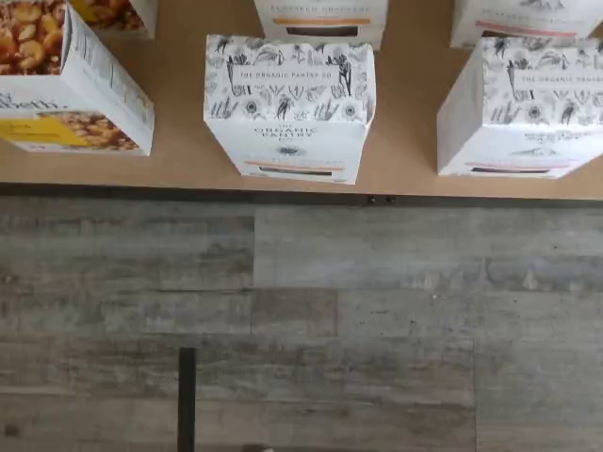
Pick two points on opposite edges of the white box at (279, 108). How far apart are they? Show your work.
Actual size ≈ 12.2 cm
Endpoints: (204, 104), (373, 115)
Size in the image = √((373 − 204)² + (115 − 104)²) = 169 px
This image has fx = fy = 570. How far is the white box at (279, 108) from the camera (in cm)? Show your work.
Depth = focal length × actual size ÷ size in the image = 570 × 12.2 ÷ 169 = 41.1 cm
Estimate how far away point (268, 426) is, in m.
0.63
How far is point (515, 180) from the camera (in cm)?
57.2
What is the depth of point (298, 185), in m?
0.58
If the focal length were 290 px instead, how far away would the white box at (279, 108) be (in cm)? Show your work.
Depth = focal length × actual size ÷ size in the image = 290 × 12.2 ÷ 169 = 20.9 cm
